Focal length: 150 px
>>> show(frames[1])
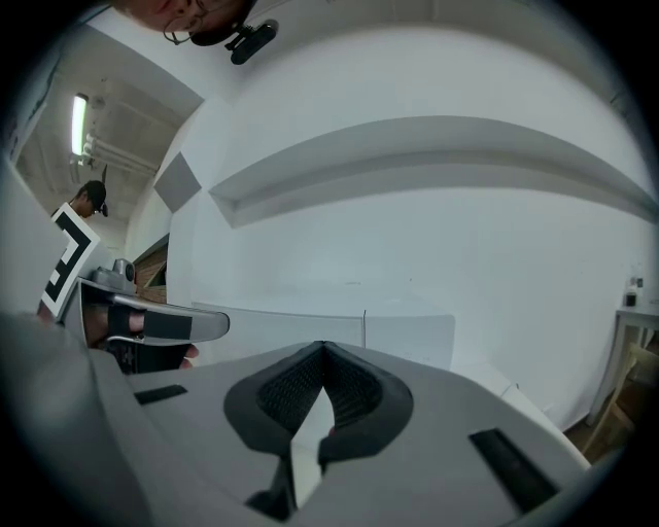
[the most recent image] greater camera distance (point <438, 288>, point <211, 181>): Point <211, 181>
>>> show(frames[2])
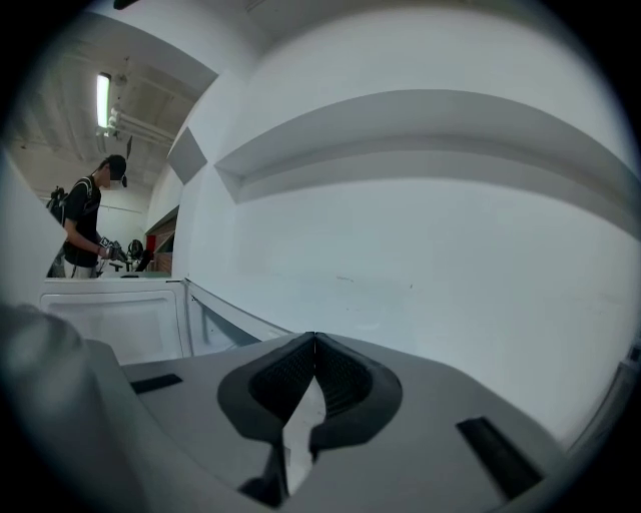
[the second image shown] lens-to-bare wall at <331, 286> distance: 43.3 cm
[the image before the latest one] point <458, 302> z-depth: 37.6 cm
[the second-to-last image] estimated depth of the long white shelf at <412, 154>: 45.8 cm
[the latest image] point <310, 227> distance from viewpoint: 47.9 cm
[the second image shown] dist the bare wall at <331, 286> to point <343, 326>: 12.0 cm
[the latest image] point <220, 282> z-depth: 64.2 cm
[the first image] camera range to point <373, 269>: 46.8 cm
